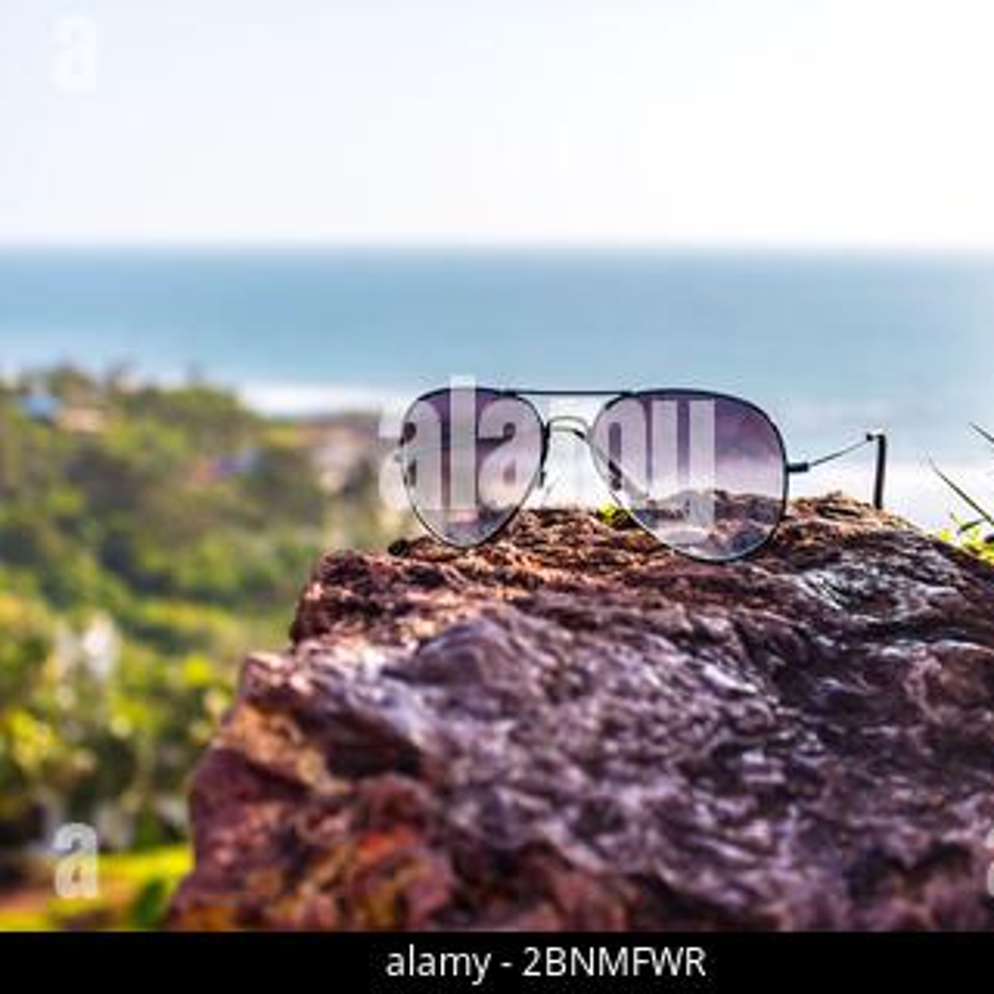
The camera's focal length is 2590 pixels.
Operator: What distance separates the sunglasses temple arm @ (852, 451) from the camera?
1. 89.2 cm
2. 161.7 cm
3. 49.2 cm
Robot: 1. 89.2 cm
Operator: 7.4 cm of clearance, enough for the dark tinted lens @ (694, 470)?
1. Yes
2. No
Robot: 1. Yes
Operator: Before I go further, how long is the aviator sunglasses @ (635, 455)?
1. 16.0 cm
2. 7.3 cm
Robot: 1. 16.0 cm
